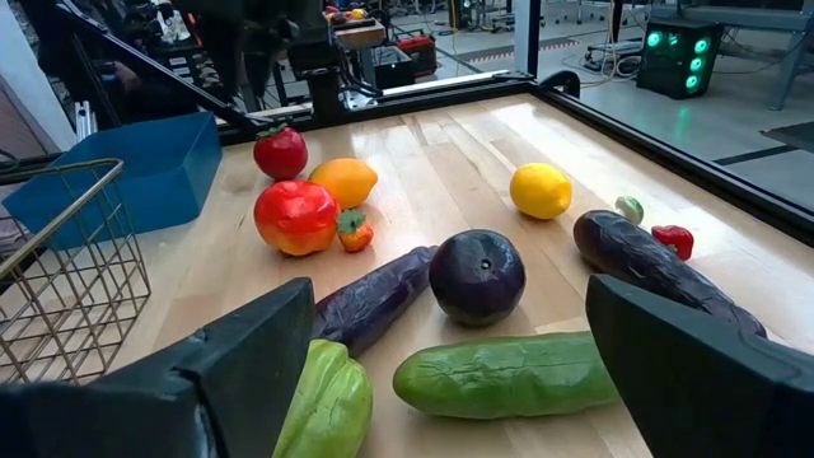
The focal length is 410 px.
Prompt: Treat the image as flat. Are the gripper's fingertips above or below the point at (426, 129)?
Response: below

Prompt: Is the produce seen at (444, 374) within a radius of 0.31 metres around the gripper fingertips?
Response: yes

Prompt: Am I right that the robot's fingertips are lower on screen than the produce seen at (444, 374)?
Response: no

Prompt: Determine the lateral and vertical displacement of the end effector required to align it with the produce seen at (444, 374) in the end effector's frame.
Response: right by 0.011 metres, down by 0.097 metres

